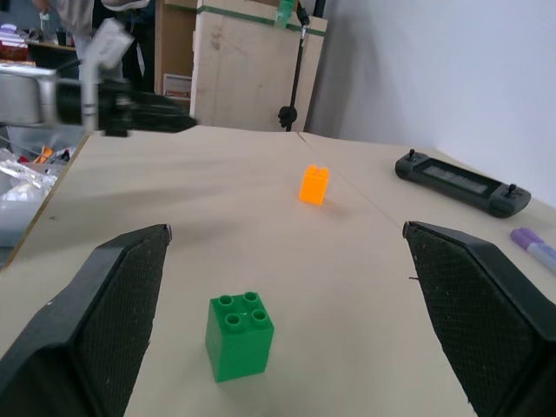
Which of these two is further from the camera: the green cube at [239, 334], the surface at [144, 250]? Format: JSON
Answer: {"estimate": "green cube at [239, 334]"}
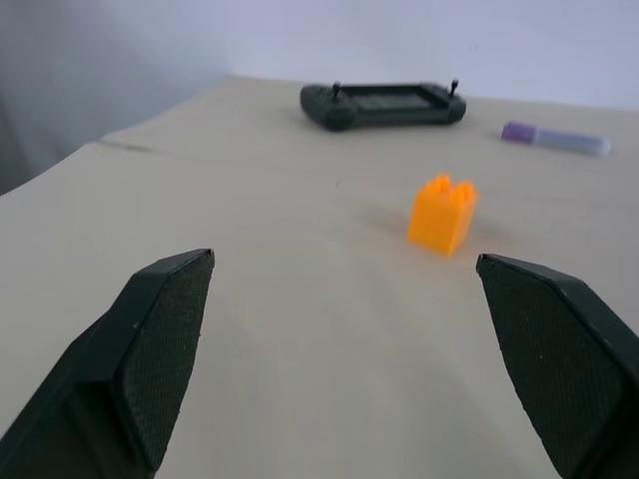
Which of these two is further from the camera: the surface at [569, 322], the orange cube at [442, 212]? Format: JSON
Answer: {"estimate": "orange cube at [442, 212]"}
